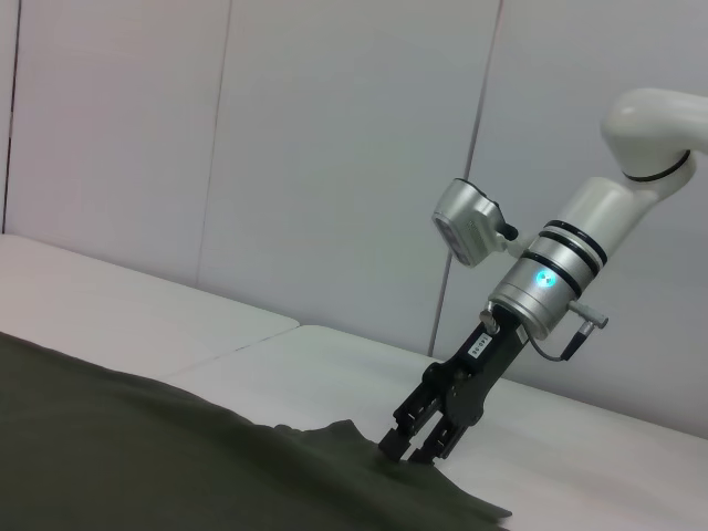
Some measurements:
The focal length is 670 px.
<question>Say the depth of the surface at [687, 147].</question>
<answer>The surface at [687, 147] sits about 0.513 metres away.</answer>
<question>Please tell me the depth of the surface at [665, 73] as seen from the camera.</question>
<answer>I'd estimate 0.736 metres.</answer>
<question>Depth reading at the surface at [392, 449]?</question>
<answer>I'd estimate 0.542 metres.</answer>
